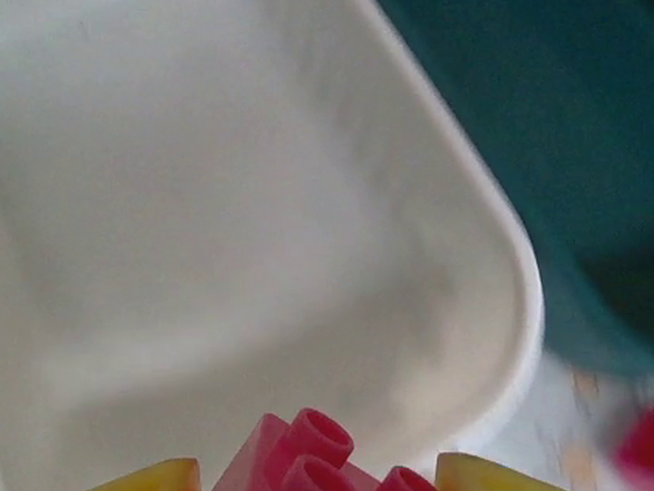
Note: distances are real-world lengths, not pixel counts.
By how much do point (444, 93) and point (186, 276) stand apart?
4.50 inches

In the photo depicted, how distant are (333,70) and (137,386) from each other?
0.139m

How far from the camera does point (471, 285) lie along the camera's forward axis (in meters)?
0.195

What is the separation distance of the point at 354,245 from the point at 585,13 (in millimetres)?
168

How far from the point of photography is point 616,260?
0.250 meters

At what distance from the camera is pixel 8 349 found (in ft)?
0.639

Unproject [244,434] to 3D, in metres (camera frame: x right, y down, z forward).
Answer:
(-0.030, 0.068, 0.212)

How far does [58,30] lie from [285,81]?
0.333 ft

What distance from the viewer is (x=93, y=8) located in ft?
0.865

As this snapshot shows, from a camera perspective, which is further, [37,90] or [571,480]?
[37,90]

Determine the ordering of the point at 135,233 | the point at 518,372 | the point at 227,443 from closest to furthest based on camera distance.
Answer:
the point at 518,372, the point at 227,443, the point at 135,233

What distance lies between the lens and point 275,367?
0.221 m

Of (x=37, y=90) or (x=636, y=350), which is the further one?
(x=37, y=90)

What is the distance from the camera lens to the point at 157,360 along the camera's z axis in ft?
0.715

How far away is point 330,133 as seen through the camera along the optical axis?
251 millimetres

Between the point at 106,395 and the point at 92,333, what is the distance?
0.93 inches

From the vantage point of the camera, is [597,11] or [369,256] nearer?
[369,256]

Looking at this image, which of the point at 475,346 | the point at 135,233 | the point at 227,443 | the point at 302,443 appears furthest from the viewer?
the point at 135,233

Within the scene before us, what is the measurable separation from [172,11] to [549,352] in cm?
21.3

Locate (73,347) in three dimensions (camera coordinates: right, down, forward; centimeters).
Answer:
(-9.2, 3.7, 21.5)

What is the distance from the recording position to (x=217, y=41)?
26.7cm

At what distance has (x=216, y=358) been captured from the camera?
0.722 ft

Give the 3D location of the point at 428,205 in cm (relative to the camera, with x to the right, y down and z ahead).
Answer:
(3.5, -1.4, 21.0)
